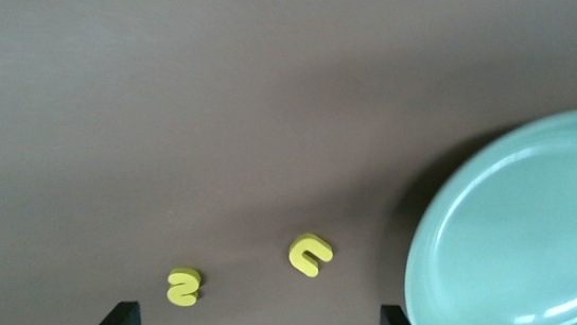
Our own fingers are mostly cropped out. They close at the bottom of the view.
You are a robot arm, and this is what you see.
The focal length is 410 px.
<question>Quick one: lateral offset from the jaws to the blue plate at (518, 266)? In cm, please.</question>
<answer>right by 16.0 centimetres</answer>
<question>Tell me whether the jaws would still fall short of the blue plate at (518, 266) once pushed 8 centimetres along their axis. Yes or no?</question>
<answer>yes</answer>
